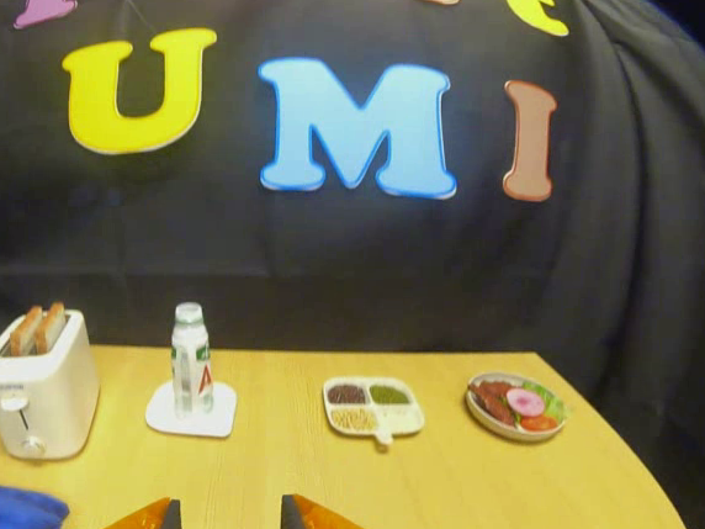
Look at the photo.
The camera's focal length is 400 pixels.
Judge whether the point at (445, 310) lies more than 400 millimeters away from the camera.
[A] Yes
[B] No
A
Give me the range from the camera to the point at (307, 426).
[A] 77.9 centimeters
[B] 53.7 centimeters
B
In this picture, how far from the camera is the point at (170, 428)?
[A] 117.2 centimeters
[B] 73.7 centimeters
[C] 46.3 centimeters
C
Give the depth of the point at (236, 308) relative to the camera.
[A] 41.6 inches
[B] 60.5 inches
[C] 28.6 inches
C
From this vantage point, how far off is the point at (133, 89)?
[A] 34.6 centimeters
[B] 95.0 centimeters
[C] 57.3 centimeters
C
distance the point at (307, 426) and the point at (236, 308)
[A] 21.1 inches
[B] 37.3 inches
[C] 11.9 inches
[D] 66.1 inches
C
